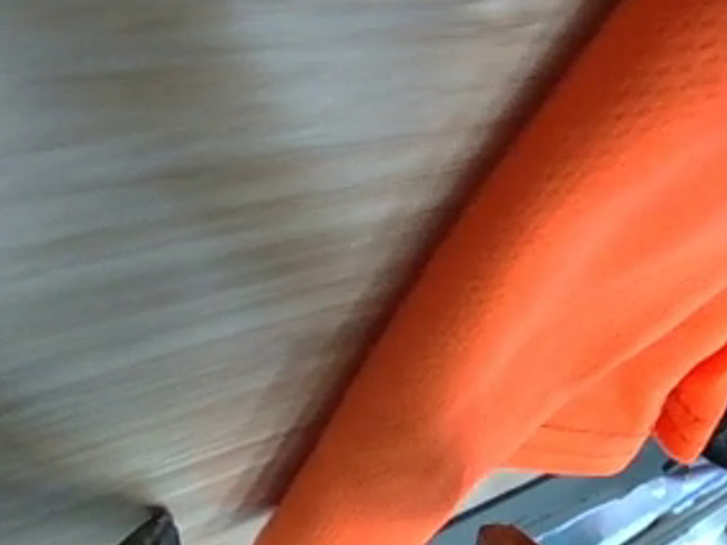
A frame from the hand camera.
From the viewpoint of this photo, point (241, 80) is 70 mm away.
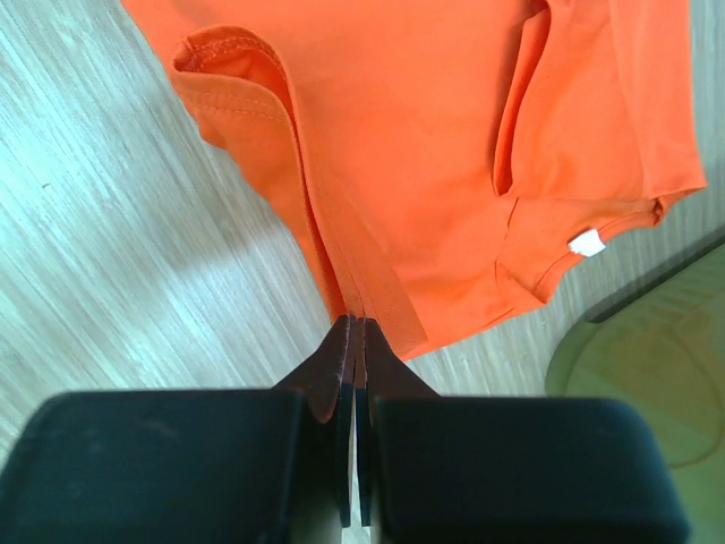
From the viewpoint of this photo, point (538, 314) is 343 mm away.
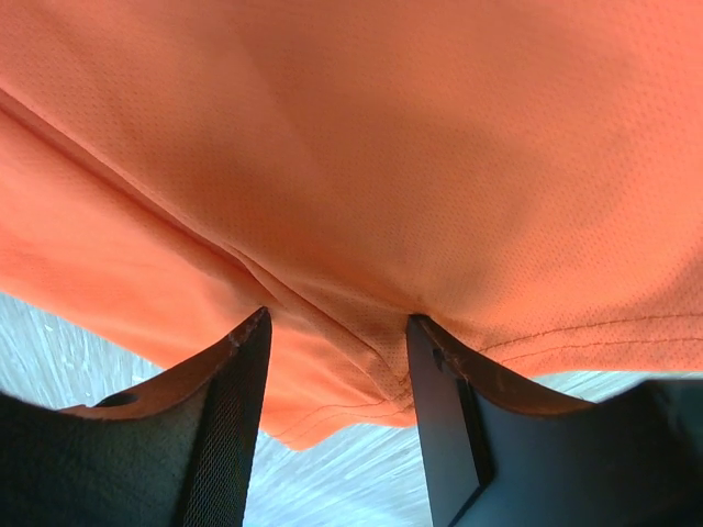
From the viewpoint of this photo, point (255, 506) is 430 mm away.
